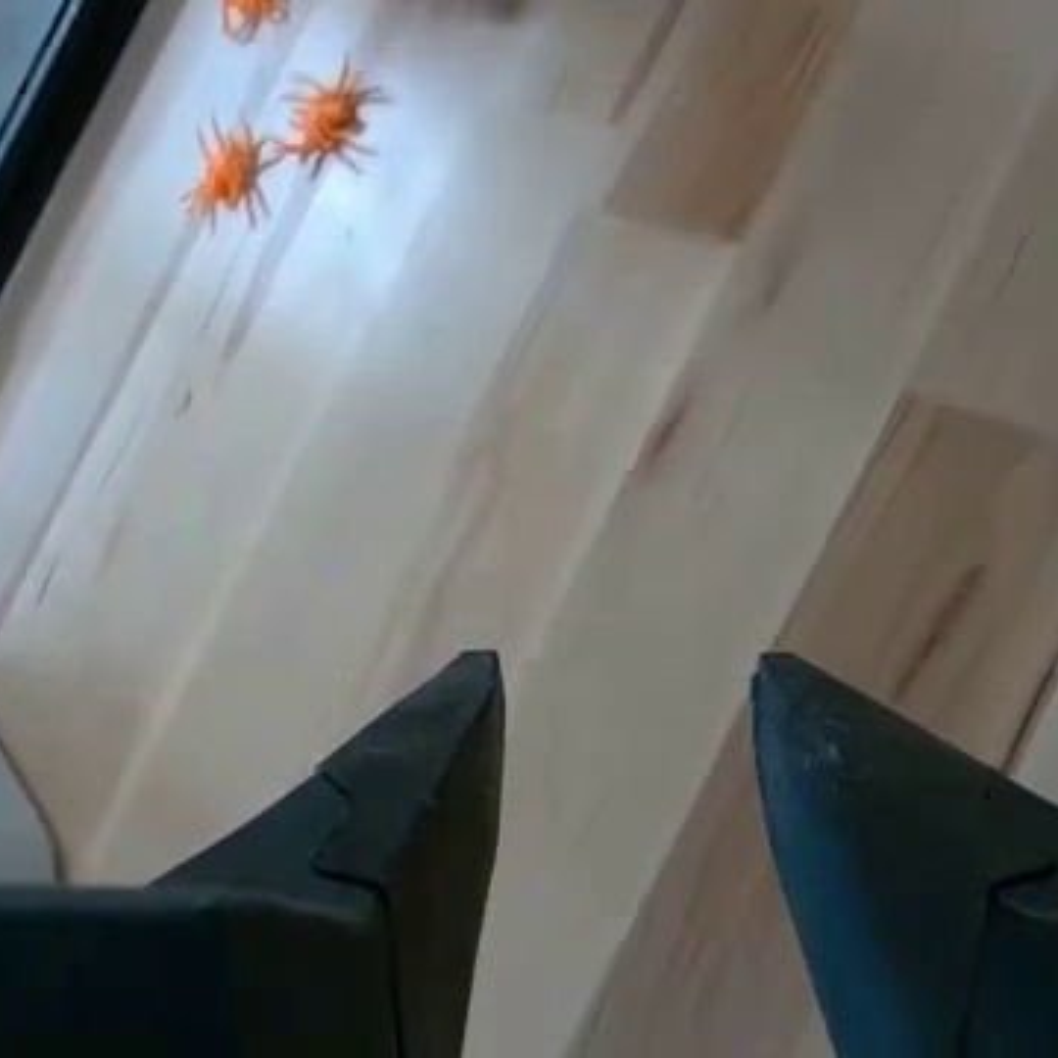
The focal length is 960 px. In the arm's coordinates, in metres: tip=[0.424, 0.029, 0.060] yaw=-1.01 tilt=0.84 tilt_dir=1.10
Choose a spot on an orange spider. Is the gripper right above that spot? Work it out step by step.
Orange spider: pixel (330, 104)
Spot straight below the gripper: (803, 763)
Gap right in the picture ≈ -0.119 m
Gap up in the picture ≈ 0.194 m
Picture right, in the arm's axes = (cos(yaw), sin(yaw)) = (cos(-1.01), sin(-1.01)) = (0.532, -0.847)
Picture up, in the arm's axes = (-sin(yaw), cos(yaw)) = (0.847, 0.532)
Move = gap right × picture right + gap up × picture up = -0.119 × (0.532, -0.847) + 0.194 × (0.847, 0.532) = (0.101, 0.204) m
Goal = tip + move = (0.424, 0.029) + (0.101, 0.204) = (0.525, 0.233) m
Distance to move = √(0.101² + 0.204²) = 0.228 m
Lined up (within 0.02 m)? 0.228 ≥ 0.02, so no
